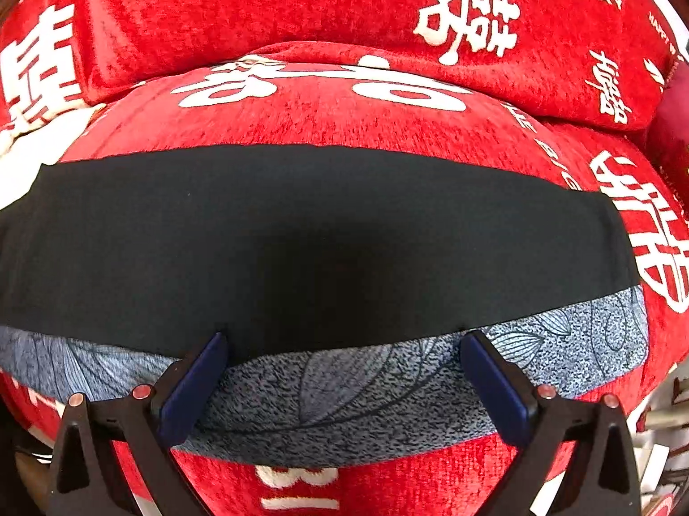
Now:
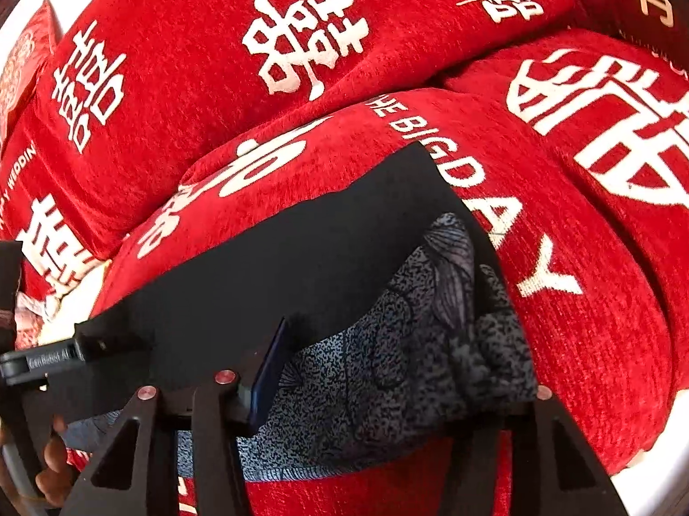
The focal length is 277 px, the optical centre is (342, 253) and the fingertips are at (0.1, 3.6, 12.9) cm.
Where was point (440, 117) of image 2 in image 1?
[564, 159]
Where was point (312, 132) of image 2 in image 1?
[465, 97]
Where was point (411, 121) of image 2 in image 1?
[547, 148]
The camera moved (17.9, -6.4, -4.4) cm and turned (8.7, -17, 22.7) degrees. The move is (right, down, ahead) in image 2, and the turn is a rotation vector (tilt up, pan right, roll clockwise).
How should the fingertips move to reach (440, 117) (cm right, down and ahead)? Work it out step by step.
Same point in image 1: (564, 159)
Lens distortion: too large to triangulate
Depth ≈ 22.3 cm
Right of the camera ≈ 9.1 cm
Down from the camera ≈ -12.8 cm
Offset = (right, down, depth) − fingertips = (9.1, -12.8, 22.3) − (0.1, 3.6, 12.9) = (9.0, -16.4, 9.4) cm
Is that point where the fingertips would close? no
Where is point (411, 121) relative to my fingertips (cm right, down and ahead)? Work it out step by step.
Same point in image 1: (547, 148)
Lens distortion: too large to triangulate
Depth ≈ 23.5 cm
Right of the camera ≈ 6.5 cm
Down from the camera ≈ -12.6 cm
Offset = (right, down, depth) − fingertips = (6.5, -12.6, 23.5) − (0.1, 3.6, 12.9) = (6.4, -16.2, 10.6) cm
Is that point where the fingertips would close? no
